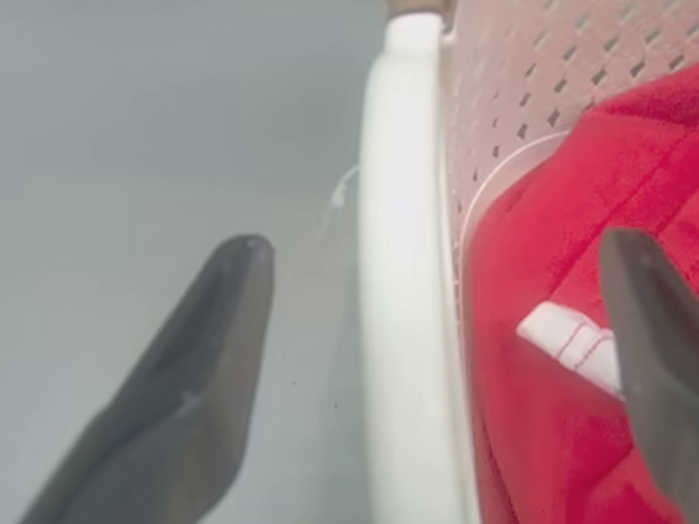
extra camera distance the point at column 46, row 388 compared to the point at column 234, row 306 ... 17 cm
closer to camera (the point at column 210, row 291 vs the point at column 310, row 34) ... the point at column 210, row 291
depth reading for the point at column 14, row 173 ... 28 cm
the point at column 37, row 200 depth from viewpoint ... 27 cm
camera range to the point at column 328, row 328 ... 26 cm
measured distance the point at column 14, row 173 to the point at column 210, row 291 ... 21 cm
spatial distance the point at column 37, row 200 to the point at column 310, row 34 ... 10 cm
